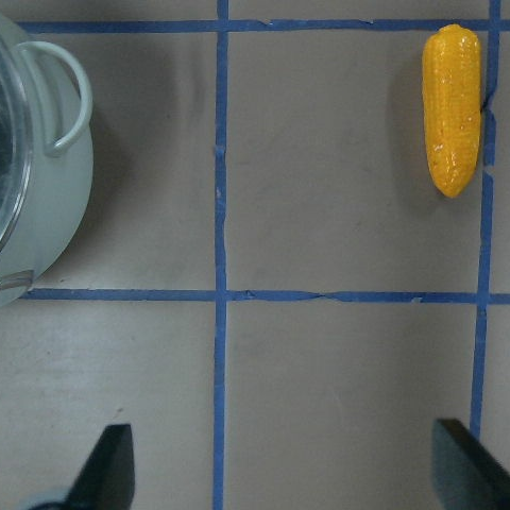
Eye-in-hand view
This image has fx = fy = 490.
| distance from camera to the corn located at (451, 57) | 0.386 metres |
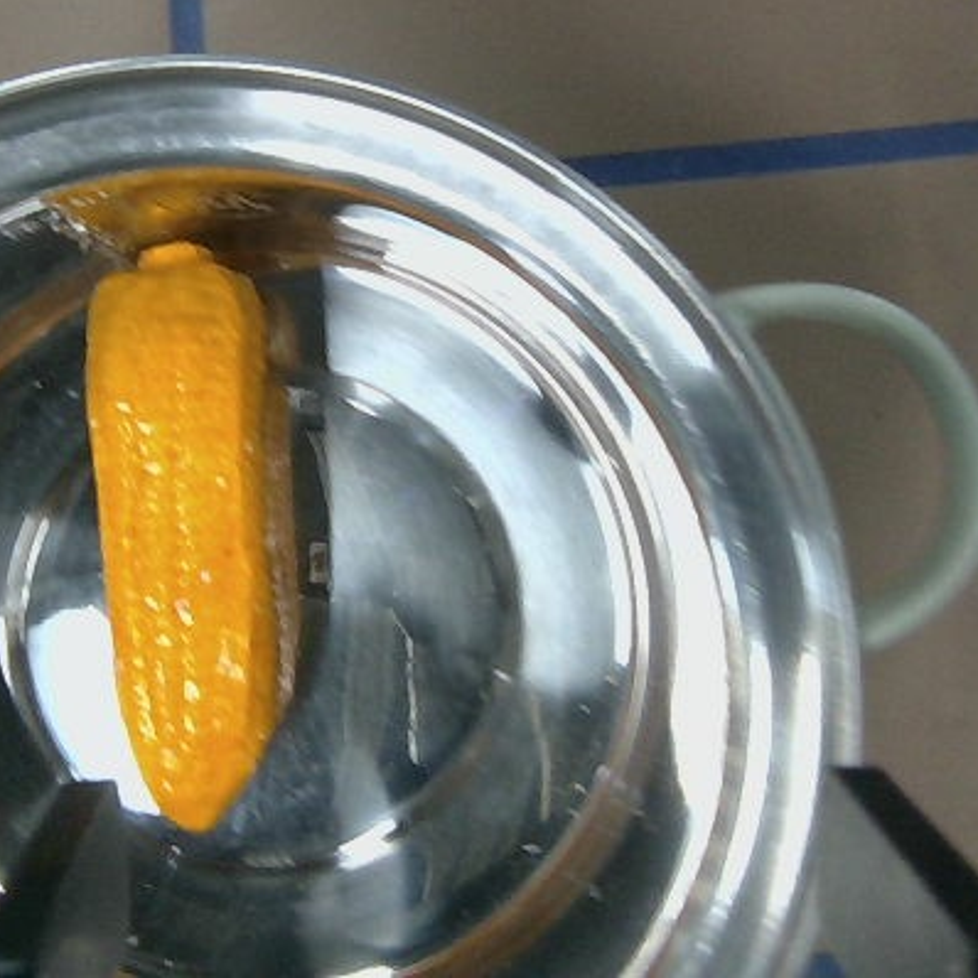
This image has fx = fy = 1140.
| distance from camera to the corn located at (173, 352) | 0.250 metres |
